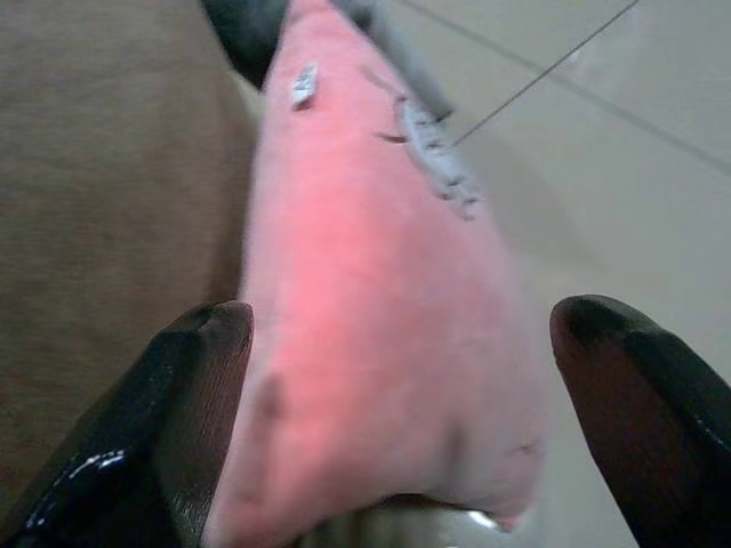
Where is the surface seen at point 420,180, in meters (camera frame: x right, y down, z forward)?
(0.026, -0.044, 0.220)

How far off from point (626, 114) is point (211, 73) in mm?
594

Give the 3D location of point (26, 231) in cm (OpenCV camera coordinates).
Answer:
(-12.2, -1.5, 16.8)

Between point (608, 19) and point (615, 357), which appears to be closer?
point (615, 357)

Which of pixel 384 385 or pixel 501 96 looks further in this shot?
pixel 501 96

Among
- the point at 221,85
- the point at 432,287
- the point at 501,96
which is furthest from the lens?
the point at 501,96

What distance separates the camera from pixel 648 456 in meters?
0.071

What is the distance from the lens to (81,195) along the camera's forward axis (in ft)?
0.591

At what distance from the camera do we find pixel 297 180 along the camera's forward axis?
7.76 inches

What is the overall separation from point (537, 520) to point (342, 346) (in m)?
0.376

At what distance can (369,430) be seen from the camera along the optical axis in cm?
16.0

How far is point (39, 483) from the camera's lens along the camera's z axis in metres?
0.058

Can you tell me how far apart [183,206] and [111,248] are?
0.036m

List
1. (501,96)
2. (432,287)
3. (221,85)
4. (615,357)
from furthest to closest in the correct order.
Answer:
1. (501,96)
2. (221,85)
3. (432,287)
4. (615,357)

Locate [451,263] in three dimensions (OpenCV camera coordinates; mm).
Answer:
(41, -5, 221)

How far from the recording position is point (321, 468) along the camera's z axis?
5.74 inches

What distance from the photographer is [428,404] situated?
7.59 inches

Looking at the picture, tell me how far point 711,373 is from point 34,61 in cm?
26.1

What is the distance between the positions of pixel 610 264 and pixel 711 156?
0.690 feet

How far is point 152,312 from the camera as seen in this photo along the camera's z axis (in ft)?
0.578

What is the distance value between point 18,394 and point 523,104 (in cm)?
68.1

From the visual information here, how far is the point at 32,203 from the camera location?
17.3 cm
